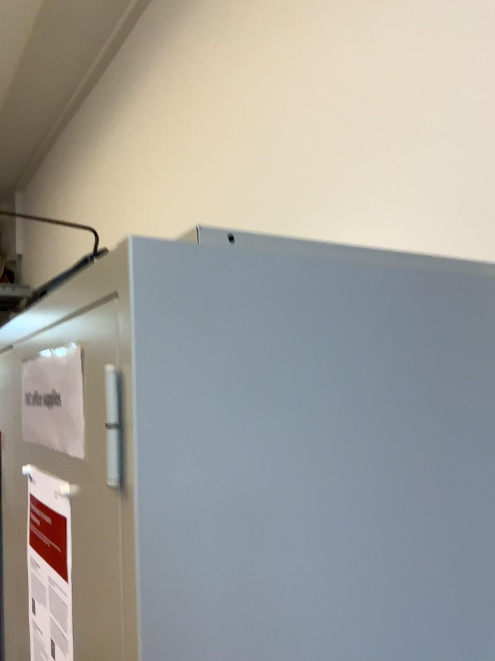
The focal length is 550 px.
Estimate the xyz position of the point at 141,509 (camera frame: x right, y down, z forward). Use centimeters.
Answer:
(-8, 14, 41)

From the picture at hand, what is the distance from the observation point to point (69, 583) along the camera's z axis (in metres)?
0.54

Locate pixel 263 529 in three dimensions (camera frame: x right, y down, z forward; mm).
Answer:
(13, 167, 451)

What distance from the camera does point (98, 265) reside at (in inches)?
19.4

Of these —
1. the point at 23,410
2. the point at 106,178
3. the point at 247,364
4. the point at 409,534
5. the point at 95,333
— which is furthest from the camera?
the point at 106,178

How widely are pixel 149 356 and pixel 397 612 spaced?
337mm

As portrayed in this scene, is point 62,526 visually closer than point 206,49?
Yes

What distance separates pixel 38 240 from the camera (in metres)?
2.99

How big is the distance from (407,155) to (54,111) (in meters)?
2.16

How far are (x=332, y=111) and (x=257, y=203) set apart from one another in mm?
281

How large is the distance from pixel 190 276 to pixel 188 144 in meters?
1.17

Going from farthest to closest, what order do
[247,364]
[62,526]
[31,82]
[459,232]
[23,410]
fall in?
[31,82], [459,232], [23,410], [62,526], [247,364]

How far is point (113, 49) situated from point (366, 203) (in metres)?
1.53

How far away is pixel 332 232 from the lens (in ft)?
3.31

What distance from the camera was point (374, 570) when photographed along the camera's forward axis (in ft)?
1.66

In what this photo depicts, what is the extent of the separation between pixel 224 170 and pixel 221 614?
1105 mm

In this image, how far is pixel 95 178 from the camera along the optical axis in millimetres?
2221

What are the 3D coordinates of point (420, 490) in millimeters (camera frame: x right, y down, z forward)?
(173, 166, 552)

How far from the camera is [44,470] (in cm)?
64

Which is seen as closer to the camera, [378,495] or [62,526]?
[378,495]

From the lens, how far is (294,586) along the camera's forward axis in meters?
0.46

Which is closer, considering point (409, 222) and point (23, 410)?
point (23, 410)

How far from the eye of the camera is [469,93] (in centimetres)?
77
